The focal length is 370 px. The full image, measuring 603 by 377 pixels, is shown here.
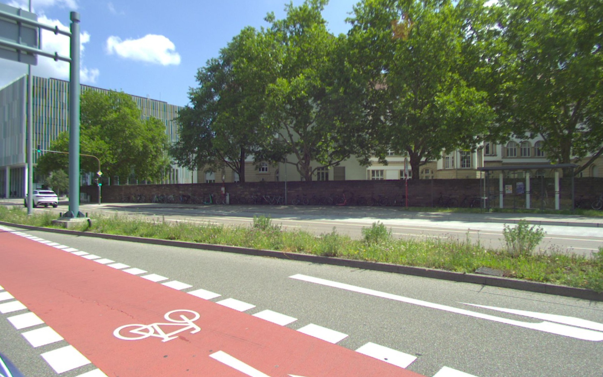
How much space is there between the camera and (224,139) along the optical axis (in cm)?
3080

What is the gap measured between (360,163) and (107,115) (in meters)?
36.3

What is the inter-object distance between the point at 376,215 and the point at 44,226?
16.3 meters

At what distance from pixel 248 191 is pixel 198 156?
9486 mm

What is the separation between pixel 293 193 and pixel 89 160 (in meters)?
28.5

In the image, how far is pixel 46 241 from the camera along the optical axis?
10282 mm

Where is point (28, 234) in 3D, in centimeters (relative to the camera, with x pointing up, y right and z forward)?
(-146, -885, 1192)

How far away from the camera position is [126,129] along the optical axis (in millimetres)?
49329

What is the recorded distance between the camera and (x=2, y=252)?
8.81 meters

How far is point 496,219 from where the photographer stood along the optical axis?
1769 cm

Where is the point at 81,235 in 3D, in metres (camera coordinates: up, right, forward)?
(-1.38, -6.68, 11.24)

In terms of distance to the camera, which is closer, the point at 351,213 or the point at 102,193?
the point at 351,213

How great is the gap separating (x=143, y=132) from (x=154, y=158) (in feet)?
14.8

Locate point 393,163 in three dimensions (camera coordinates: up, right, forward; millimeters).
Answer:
(3855, 14675, 59199)

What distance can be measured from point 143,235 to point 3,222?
32.7 feet

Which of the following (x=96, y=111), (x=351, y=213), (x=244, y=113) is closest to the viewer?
(x=351, y=213)

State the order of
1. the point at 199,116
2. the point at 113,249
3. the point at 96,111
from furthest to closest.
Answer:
the point at 96,111 → the point at 199,116 → the point at 113,249

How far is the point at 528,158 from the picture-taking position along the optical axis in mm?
61540

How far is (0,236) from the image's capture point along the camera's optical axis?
11577 millimetres

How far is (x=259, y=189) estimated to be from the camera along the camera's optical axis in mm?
36786

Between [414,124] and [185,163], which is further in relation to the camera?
[185,163]

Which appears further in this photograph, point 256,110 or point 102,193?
point 102,193

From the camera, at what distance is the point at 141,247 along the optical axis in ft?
29.9
